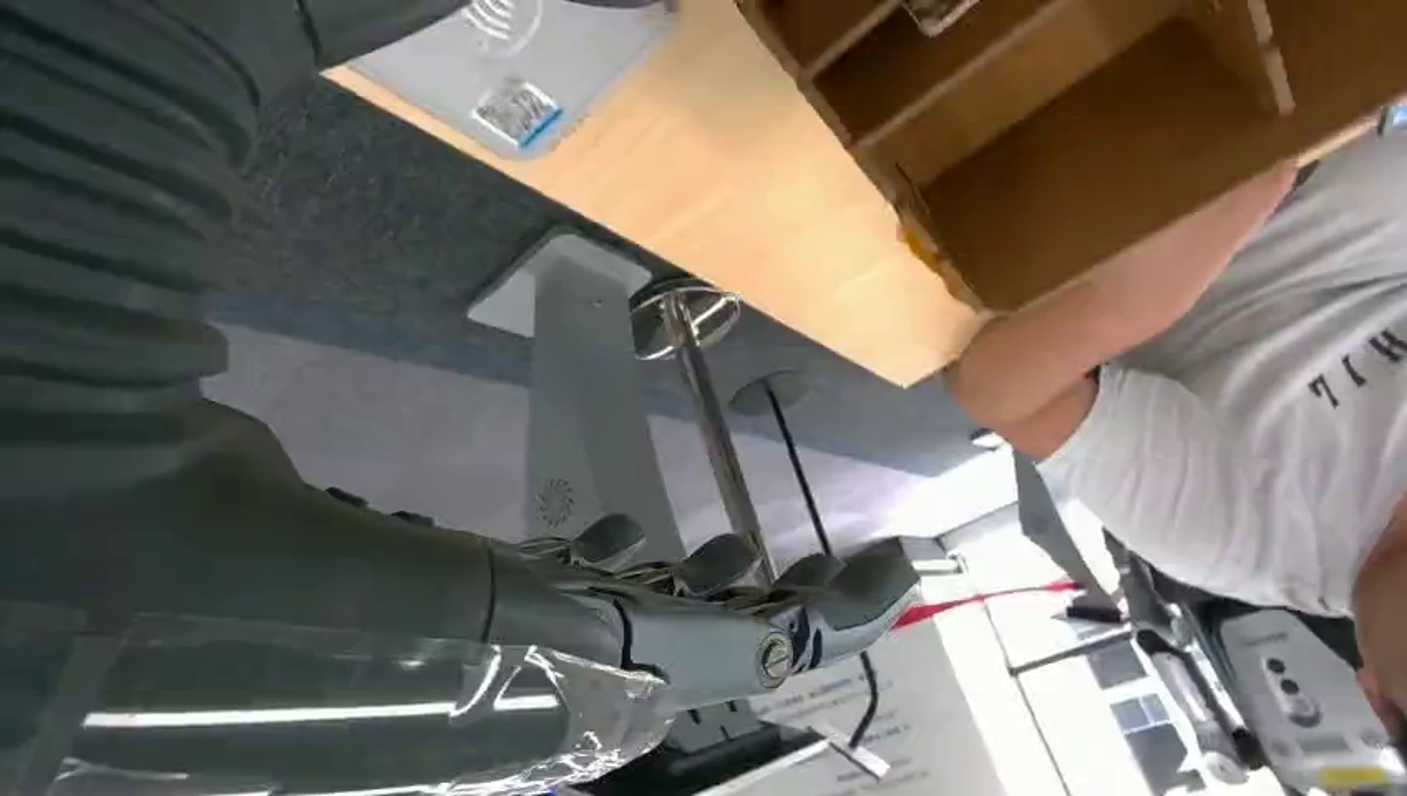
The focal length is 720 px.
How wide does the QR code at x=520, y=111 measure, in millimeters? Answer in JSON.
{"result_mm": 21}

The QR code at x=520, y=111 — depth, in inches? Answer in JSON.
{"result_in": 9.6}

